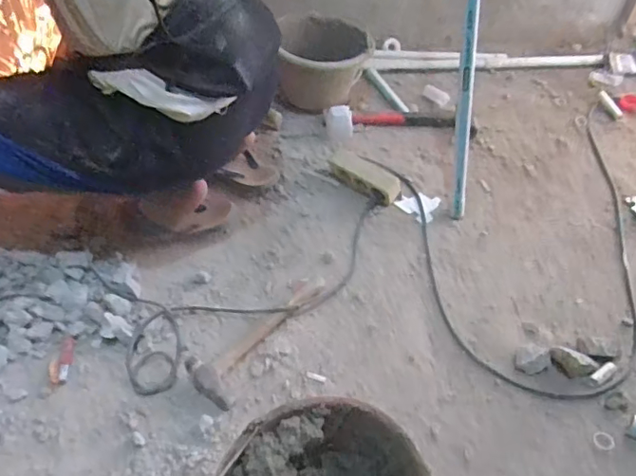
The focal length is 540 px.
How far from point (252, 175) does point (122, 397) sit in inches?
20.72

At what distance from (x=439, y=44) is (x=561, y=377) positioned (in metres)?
1.057

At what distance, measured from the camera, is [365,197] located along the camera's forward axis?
113.7cm

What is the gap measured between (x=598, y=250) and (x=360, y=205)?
0.482 m

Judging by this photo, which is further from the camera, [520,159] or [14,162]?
[520,159]

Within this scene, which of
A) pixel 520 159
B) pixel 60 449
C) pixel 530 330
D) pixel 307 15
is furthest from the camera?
pixel 307 15

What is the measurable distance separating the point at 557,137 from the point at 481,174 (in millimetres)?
264

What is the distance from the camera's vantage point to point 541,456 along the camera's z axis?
2.517 feet

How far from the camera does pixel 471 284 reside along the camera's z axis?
996 millimetres

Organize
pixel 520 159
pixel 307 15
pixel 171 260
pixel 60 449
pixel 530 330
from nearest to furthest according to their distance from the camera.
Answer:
pixel 60 449 → pixel 530 330 → pixel 171 260 → pixel 520 159 → pixel 307 15

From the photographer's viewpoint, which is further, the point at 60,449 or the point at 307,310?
the point at 307,310

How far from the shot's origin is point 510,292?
98.9cm

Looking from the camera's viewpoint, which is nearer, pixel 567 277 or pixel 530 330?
pixel 530 330

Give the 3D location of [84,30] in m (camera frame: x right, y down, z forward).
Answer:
(-0.328, -0.292, 0.757)

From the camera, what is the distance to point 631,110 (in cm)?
139.7

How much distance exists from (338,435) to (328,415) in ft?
0.222

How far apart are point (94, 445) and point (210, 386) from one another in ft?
0.595

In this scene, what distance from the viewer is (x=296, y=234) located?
1.053m

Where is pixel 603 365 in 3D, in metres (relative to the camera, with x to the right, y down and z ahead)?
(0.463, 0.207, 0.874)

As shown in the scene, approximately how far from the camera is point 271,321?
918 millimetres

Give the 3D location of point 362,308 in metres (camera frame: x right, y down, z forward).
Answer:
(0.077, 0.124, 0.944)

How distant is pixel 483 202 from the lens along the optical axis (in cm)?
115.2

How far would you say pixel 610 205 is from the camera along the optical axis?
115.2cm
